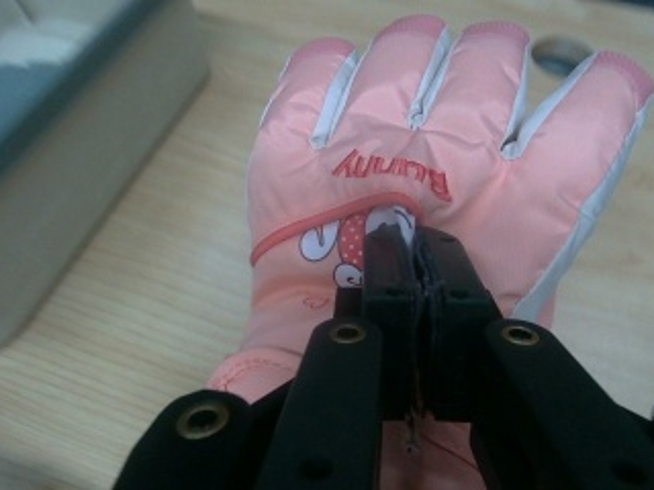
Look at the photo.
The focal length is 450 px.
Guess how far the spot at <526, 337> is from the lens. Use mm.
approximately 69 mm
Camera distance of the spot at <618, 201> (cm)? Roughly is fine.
approximately 26 cm
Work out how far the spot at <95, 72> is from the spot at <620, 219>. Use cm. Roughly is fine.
approximately 30 cm
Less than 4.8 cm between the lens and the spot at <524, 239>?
nope
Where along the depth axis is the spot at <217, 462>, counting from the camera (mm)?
approximately 51 mm
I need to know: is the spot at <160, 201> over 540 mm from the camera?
nope
